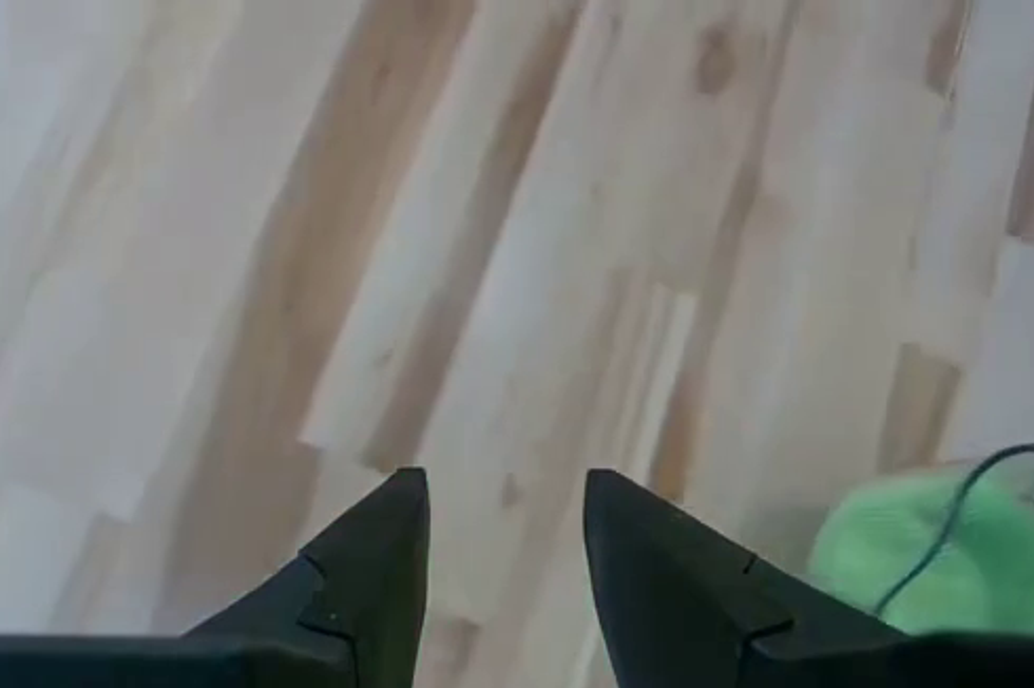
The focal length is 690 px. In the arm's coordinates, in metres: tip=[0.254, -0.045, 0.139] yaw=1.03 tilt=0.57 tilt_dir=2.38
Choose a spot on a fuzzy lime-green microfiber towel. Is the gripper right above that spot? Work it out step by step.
Fuzzy lime-green microfiber towel: pixel (1007, 583)
Going straight down, the gripper lands at: (423, 519)
Offset right in the image ≈ 0.171 m
Offset up in the image ≈ -0.021 m
Image right, in the arm's axes = (cos(yaw), sin(yaw)) = (cos(1.03), sin(1.03)) = (0.515, 0.857)
Image up, in the arm's axes = (-sin(yaw), cos(yaw)) = (-0.857, 0.515)
Move = offset right × image right + offset up × image up = 0.171 × (0.515, 0.857) + (-0.021) × (-0.857, 0.515) = (0.106, 0.136) m
Goal = tip + move = (0.254, -0.045) + (0.106, 0.136) = (0.360, 0.091) m
Length of the move = √(0.106² + 0.136²) = 0.172 m
Lined up (within 0.02 m)? 0.172 ≥ 0.02, so no
